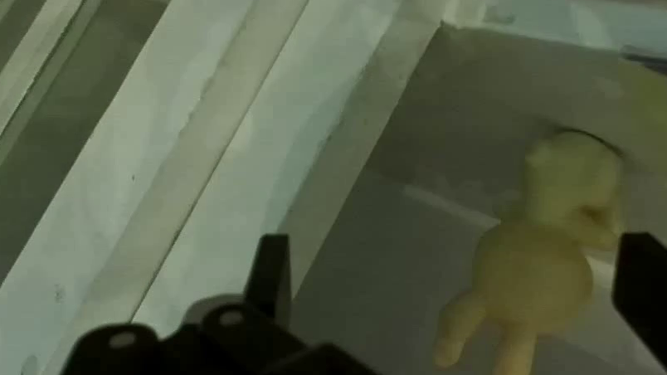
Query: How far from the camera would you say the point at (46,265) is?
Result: About 23.9 centimetres.
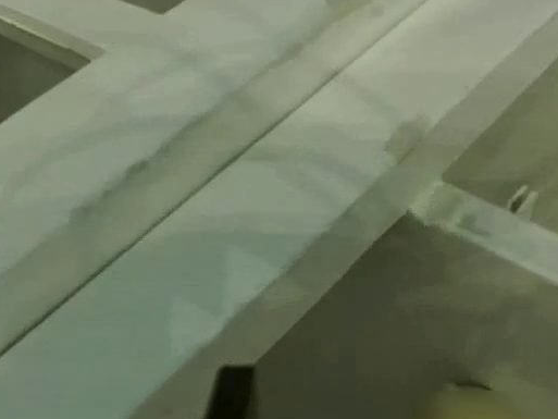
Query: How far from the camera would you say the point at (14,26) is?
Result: About 31.6 centimetres.
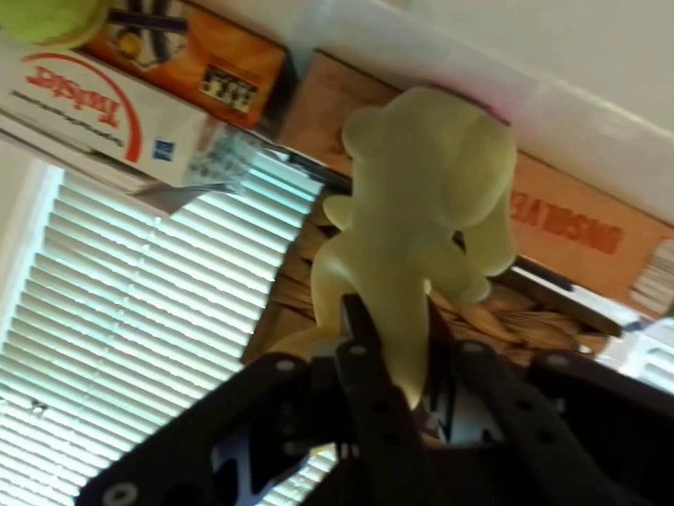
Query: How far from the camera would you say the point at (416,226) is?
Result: About 13.9 centimetres.
